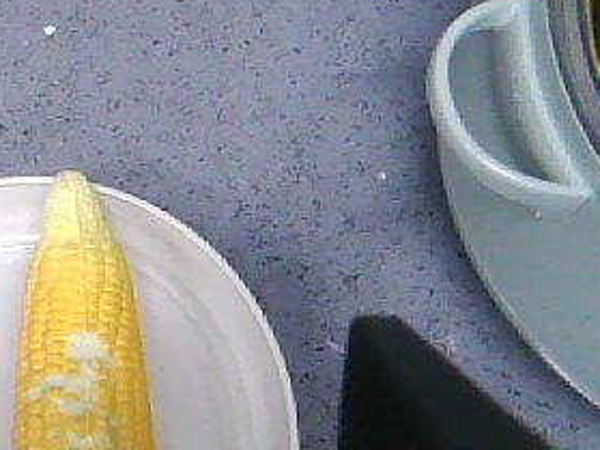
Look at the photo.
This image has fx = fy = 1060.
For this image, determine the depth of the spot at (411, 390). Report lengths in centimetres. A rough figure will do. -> Approximately 10 cm.
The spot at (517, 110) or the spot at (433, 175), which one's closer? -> The spot at (517, 110).
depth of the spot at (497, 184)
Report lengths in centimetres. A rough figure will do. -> Approximately 35 cm.
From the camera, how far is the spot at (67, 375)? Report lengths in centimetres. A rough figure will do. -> Approximately 35 cm.
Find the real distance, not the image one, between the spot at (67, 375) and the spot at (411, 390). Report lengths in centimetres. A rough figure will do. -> Approximately 27 cm.
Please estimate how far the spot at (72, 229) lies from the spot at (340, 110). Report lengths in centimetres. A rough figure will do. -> Approximately 14 cm.
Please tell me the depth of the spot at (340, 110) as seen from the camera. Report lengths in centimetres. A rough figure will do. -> Approximately 46 cm.
